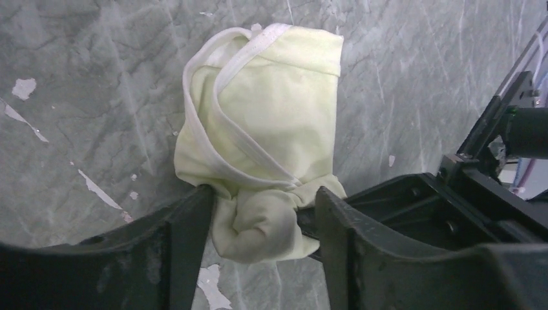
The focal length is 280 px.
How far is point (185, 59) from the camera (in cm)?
14.0
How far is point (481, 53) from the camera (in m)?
0.318
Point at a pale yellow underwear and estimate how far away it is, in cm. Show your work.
Pixel: (271, 123)
Edges: (175, 144), (334, 142)
Span in the image = sqrt((334 - 175)^2 + (144 - 142)^2) = 159 px
True span: about 9.5 cm
Depth = focal length * true span / span in the image = 280 * 9.5 / 159 = 16.7 cm
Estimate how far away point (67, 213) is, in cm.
12.0
